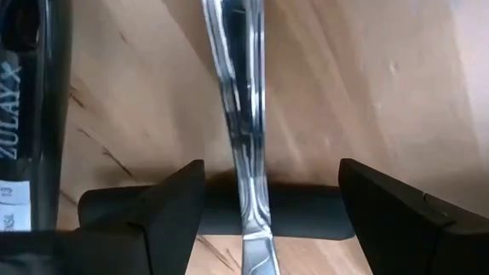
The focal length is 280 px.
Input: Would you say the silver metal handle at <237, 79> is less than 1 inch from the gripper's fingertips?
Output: No
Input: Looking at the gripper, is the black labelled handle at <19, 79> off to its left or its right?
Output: Left
